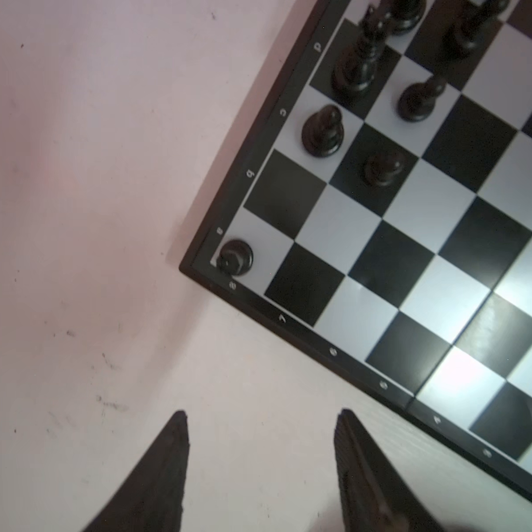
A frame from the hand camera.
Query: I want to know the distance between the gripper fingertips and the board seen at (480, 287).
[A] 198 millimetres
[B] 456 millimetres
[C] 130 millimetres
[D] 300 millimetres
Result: C
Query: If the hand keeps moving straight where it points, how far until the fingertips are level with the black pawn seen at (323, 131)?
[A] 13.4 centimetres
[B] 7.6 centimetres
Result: B
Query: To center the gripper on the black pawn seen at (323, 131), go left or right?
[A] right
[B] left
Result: A
